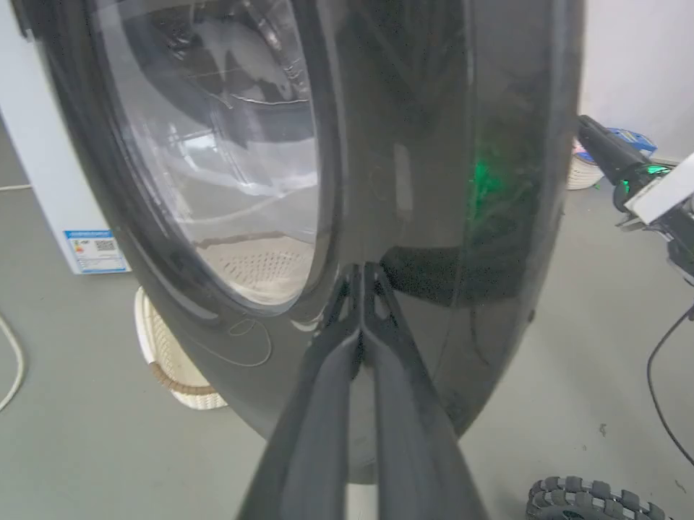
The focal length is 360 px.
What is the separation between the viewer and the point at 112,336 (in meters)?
0.589

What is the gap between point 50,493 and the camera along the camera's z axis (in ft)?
1.494

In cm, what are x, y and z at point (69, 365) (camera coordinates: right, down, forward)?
(-42.0, 15.9, 54.7)

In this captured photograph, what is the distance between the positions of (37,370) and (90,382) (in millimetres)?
74

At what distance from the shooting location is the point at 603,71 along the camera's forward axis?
3.821ft

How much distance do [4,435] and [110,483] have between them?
0.508ft

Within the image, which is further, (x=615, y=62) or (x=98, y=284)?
(x=615, y=62)

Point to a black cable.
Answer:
(650, 361)

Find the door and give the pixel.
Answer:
(426,145)

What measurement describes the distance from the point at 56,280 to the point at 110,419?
0.869 feet

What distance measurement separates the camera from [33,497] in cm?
44.9

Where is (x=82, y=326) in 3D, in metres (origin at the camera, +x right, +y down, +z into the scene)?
(-0.425, 0.107, 0.585)

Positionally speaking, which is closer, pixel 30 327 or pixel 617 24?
pixel 30 327

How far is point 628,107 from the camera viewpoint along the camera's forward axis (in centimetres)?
130.3

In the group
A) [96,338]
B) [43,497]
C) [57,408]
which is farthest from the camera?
[96,338]

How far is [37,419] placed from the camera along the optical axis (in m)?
0.497

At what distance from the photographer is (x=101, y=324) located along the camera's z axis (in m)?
0.595

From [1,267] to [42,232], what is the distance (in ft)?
0.292

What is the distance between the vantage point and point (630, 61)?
3.746 ft
